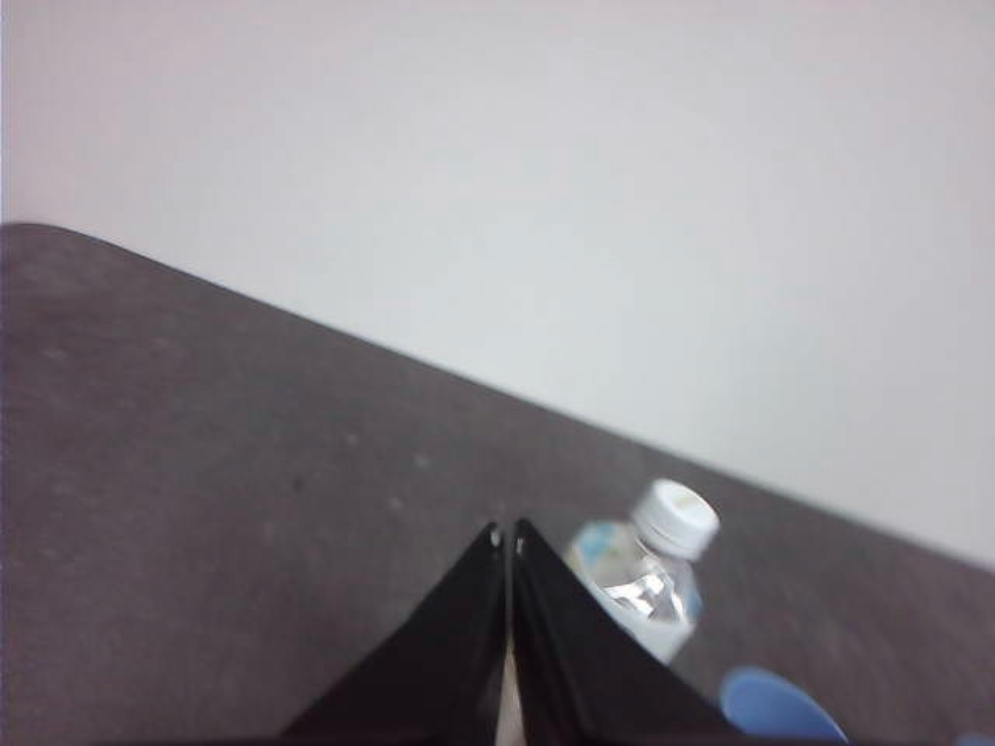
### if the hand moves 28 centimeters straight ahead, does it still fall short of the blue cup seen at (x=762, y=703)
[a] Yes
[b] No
[b] No

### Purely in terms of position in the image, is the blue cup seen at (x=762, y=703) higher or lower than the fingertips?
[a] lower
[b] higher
[a] lower

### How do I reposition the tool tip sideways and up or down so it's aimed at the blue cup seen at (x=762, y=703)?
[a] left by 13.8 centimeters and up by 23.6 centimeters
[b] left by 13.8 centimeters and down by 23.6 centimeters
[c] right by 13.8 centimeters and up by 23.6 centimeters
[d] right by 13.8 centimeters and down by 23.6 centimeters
[d] right by 13.8 centimeters and down by 23.6 centimeters

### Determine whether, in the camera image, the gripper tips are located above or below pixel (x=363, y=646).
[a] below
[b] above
[b] above

